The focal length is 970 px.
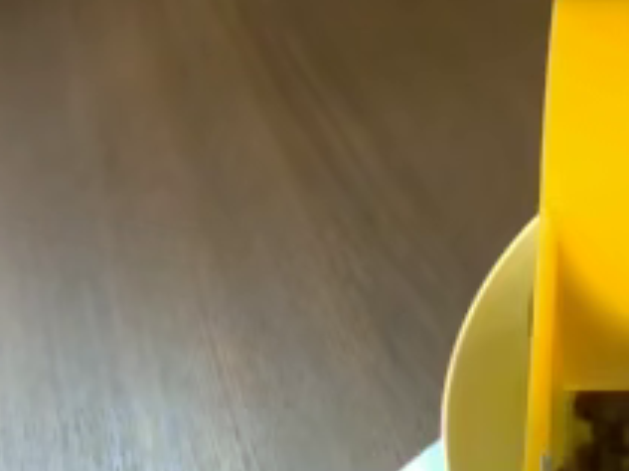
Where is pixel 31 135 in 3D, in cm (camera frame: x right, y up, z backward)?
(-15.5, 5.8, -60.6)

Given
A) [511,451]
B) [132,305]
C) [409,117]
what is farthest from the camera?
[132,305]

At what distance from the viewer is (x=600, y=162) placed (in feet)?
0.321

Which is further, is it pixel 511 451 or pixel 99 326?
pixel 99 326

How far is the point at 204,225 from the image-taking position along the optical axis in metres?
0.454

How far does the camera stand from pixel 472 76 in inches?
16.08

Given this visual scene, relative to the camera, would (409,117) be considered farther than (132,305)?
No

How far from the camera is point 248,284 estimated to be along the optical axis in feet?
1.351

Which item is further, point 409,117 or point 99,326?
point 99,326

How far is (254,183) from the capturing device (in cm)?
45.3

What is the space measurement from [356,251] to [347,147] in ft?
0.203

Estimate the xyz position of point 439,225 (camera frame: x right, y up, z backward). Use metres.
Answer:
(0.048, 0.004, -0.368)

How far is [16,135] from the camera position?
61.8 cm

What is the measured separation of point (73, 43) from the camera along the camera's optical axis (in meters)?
0.656

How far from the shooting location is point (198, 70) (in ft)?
1.792

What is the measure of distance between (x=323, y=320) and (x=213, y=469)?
64 mm

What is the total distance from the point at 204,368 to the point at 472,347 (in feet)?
0.647

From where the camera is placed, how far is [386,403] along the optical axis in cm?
33.2

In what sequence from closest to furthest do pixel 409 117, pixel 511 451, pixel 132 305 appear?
1. pixel 511 451
2. pixel 409 117
3. pixel 132 305

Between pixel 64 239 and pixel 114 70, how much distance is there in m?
0.130

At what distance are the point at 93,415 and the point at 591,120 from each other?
0.349 metres

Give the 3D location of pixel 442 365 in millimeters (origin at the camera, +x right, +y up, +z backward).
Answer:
(44, -43, -327)

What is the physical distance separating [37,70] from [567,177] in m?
0.603
